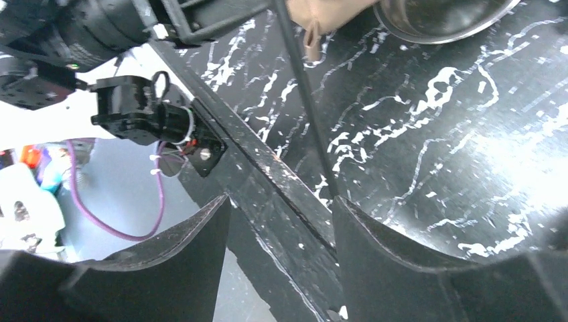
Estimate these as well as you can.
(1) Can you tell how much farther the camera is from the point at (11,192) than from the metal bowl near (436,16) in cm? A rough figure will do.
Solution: 41 centimeters
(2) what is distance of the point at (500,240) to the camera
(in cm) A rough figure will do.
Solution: 26 centimeters
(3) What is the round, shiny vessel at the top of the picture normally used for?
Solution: Holding or mixing food
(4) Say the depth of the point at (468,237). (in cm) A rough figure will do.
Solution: 27 centimeters
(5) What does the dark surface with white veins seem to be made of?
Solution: It looks like black marble or a similar veined stone.
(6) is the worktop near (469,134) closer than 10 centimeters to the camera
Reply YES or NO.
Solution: NO
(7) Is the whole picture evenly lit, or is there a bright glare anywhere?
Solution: Bright glare at the right
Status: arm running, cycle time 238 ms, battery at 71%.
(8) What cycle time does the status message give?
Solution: 238 ms
